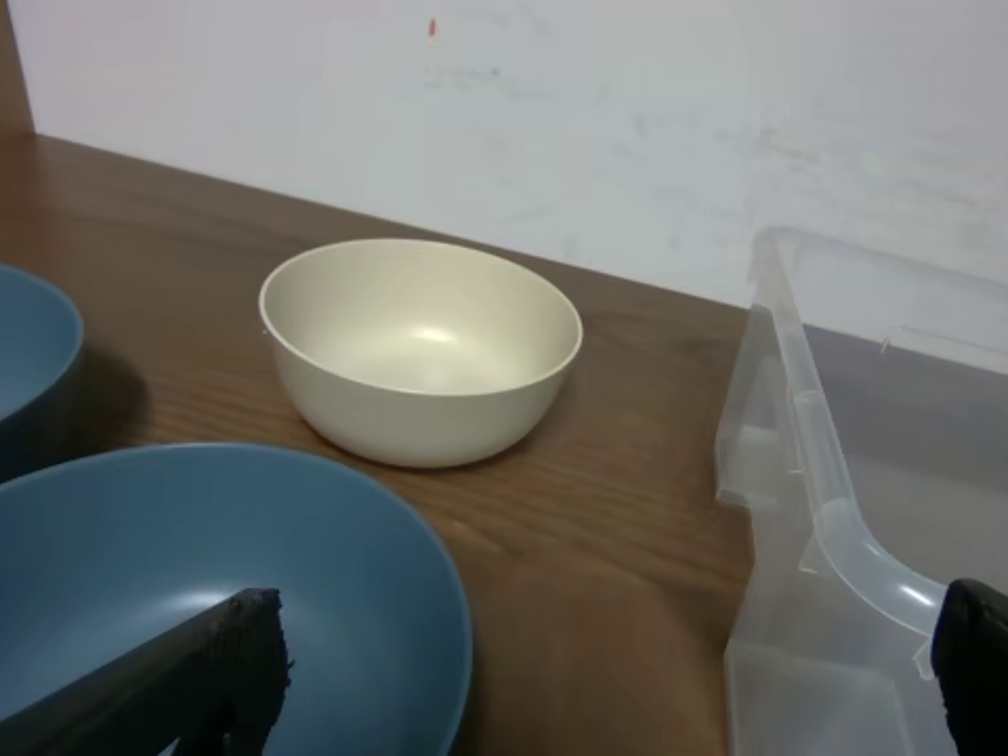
what depth is the cream bowl at (x=427, y=334) at
(1) 54.8 inches (2) 30.8 inches (3) 17.3 inches (4) 97.6 inches
-> (3) 17.3 inches
How broad is the cream bowl at (x=427, y=334)?
(1) 1.8 inches (2) 5.8 inches (3) 3.3 inches (4) 1.0 inches
-> (2) 5.8 inches
Looking at this photo, what's the depth of the blue bowl at (x=85, y=555)?
(1) 40.2 inches (2) 82.7 inches (3) 9.5 inches (4) 19.5 inches
-> (3) 9.5 inches
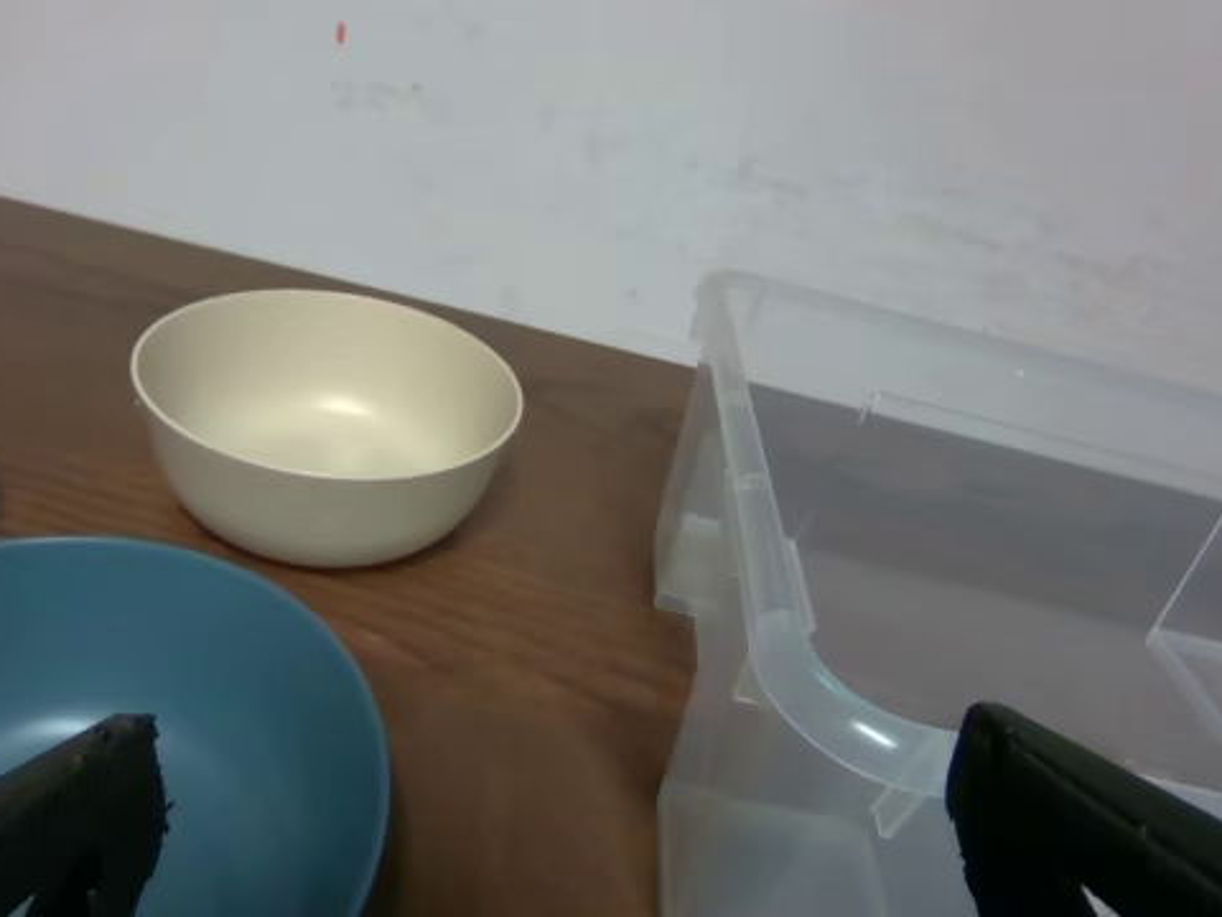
what depth is the cream bowl at (x=334, y=408) at
(1) 11.0 inches (2) 17.3 inches
-> (2) 17.3 inches
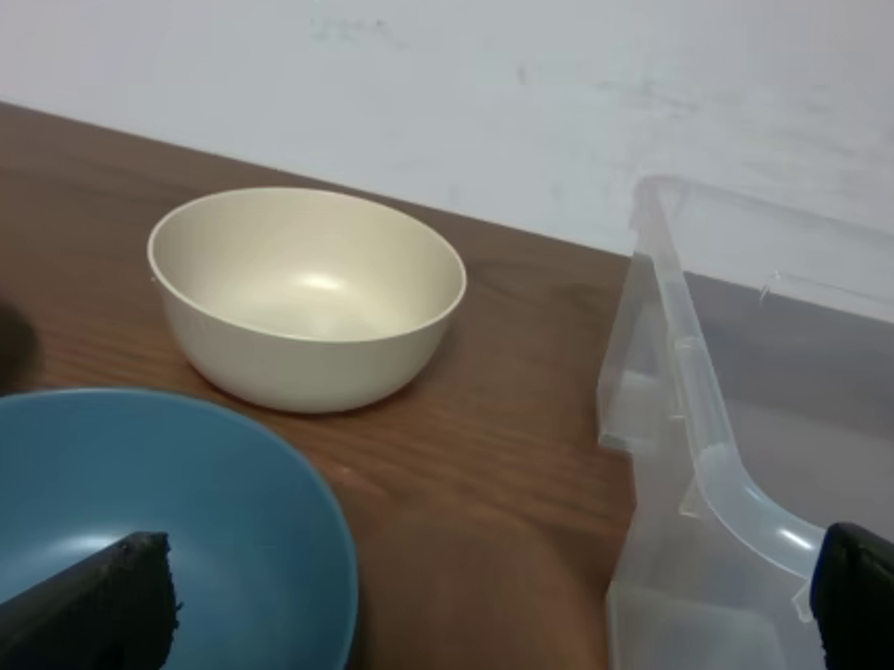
what depth is the cream bowl at (x=313, y=284) at
(1) 10.5 inches (2) 6.3 inches (3) 29.4 inches (4) 17.6 inches
-> (4) 17.6 inches
